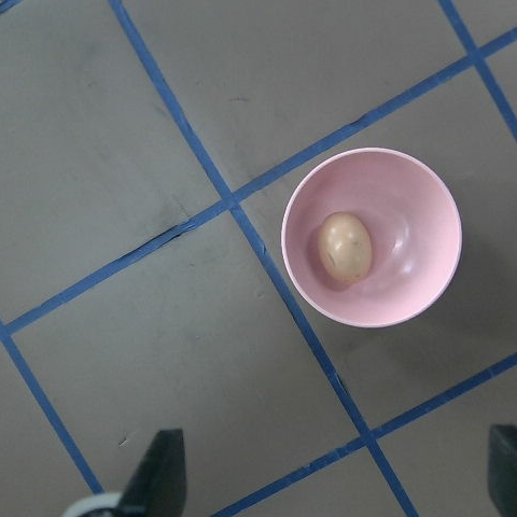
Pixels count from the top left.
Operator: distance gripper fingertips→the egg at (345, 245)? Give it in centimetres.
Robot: 24.2 cm
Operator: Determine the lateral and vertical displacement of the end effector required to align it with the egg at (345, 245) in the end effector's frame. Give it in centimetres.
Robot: right by 2.8 cm and up by 4.5 cm
